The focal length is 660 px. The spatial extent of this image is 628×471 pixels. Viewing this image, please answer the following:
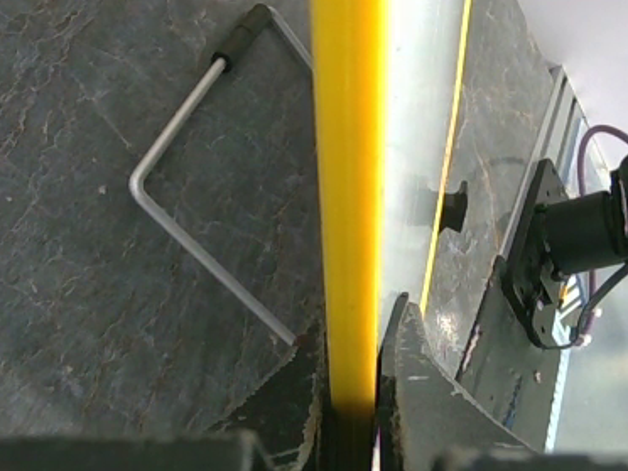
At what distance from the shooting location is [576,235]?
0.514m

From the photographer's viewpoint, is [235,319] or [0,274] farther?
[235,319]

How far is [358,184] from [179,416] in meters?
0.194

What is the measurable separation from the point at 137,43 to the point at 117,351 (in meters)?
0.123

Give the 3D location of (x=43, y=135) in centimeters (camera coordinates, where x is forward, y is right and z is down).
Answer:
(22.8, -9.0, -3.3)

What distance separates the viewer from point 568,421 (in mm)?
517

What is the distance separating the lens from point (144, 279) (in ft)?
0.802

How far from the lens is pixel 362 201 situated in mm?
71

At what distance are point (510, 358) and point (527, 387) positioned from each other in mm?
31

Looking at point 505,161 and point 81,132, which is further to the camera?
point 505,161

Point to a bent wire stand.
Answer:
(191, 243)

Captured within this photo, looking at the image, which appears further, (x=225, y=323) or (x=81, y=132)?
(x=225, y=323)

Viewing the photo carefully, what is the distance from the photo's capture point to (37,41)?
0.235m

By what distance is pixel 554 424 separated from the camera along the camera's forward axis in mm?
493

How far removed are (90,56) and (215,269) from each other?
3.65 inches

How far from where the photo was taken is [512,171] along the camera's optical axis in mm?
561

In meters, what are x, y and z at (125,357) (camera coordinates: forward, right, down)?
(0.231, -0.064, 0.041)

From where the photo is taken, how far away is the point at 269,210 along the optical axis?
0.306 m
